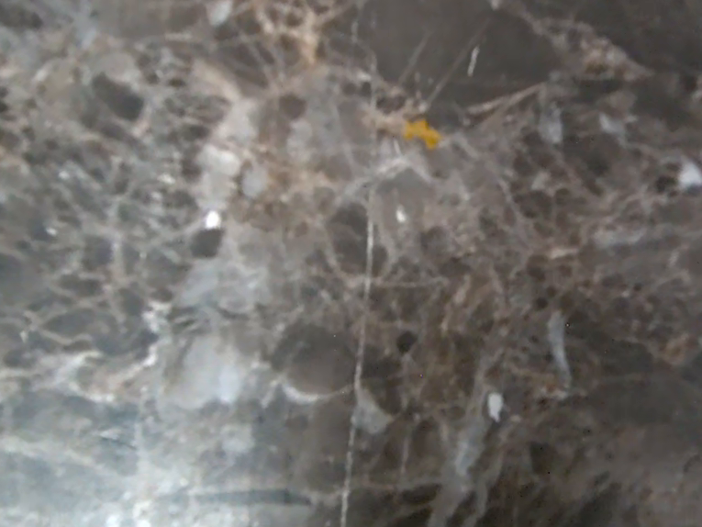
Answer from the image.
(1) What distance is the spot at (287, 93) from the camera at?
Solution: 9.6 centimetres.
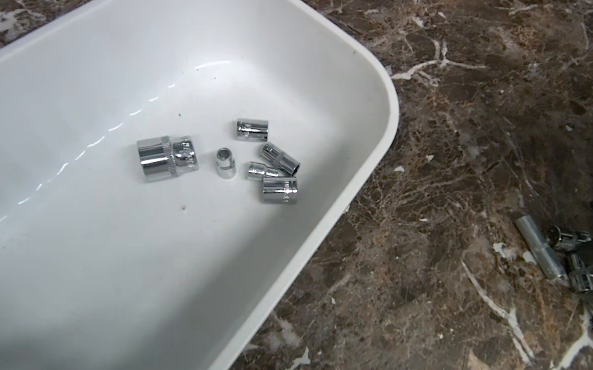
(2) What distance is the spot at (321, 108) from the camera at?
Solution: 23.5 centimetres.
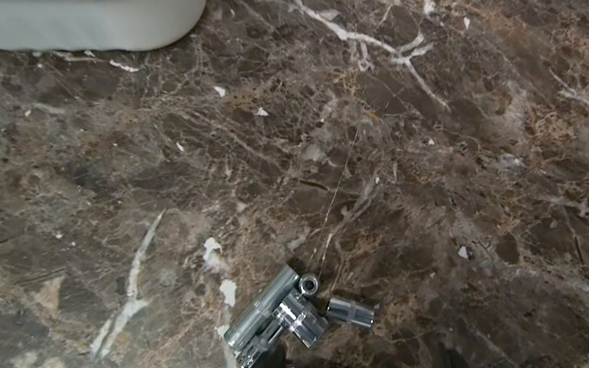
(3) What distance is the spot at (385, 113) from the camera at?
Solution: 22.7 centimetres.
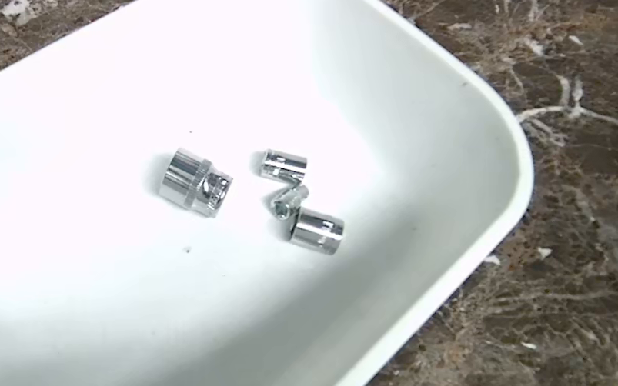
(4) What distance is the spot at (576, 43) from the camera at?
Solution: 39.8 centimetres.
